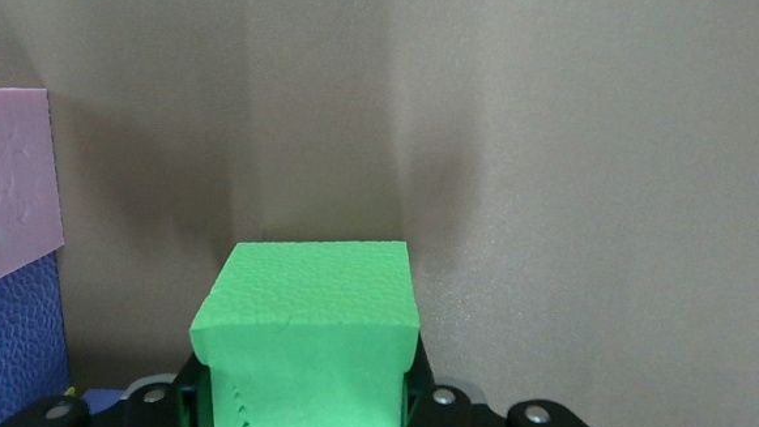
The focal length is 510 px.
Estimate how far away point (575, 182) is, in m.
0.174
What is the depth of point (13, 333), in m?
0.173
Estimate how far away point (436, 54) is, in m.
0.170
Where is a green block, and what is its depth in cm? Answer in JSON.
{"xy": [305, 331], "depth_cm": 12.5}
